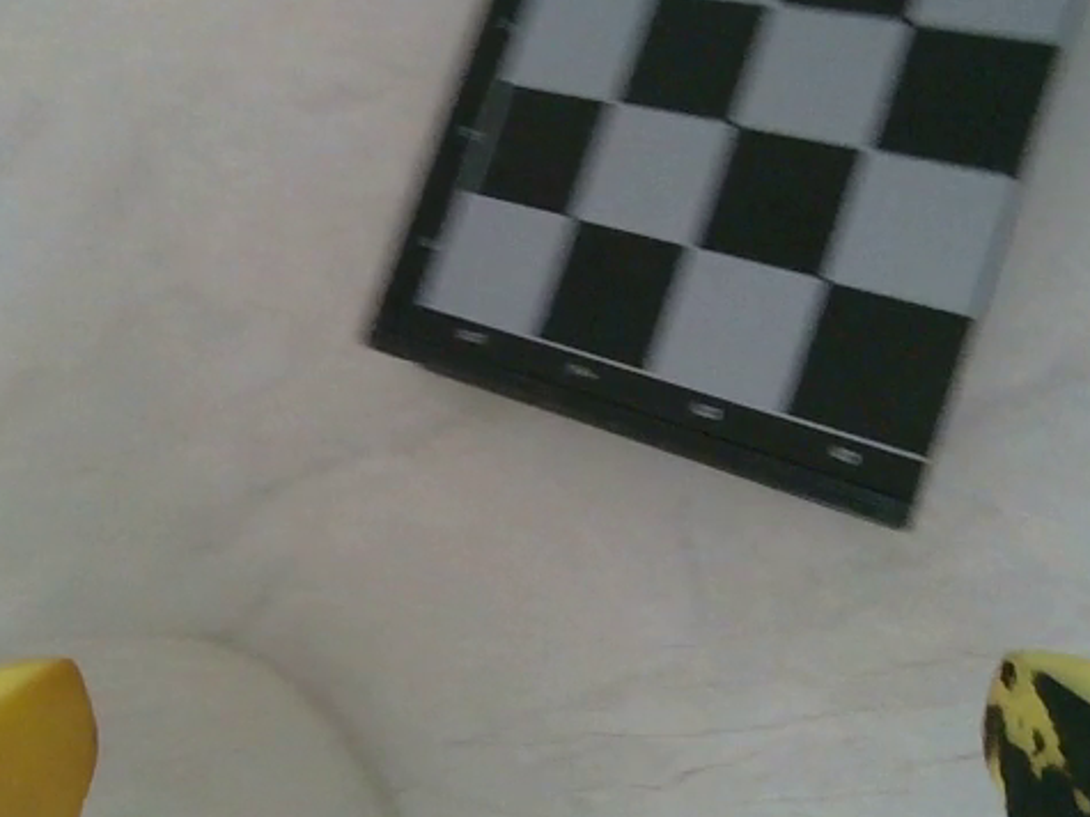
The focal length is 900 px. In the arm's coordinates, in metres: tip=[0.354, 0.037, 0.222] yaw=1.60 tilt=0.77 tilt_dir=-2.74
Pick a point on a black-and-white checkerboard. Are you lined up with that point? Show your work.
Black-and-white checkerboard: pixel (712, 221)
Where the gripper would land if it went straight down: (755, 624)
Gap right in the picture ≈ 0.000 m
Gap up in the picture ≈ 0.118 m
Picture right, in the arm's axes = (cos(yaw), sin(yaw)) = (cos(1.60), sin(1.60)) = (-0.029, 1.000)
Picture up, in the arm's axes = (-sin(yaw), cos(yaw)) = (-1.000, -0.029)
Move = gap right × picture right + gap up × picture up = 0.000 × (-0.029, 1.000) + 0.118 × (-1.000, -0.029) = (-0.118, -0.003) m
Target = tip + move = (0.354, 0.037) + (-0.118, -0.003) = (0.236, 0.034) m
Distance to move = √((-0.118)² + (-0.003)²) = 0.118 m
Lined up (within 0.02 m)? 0.118 ≥ 0.02, so no
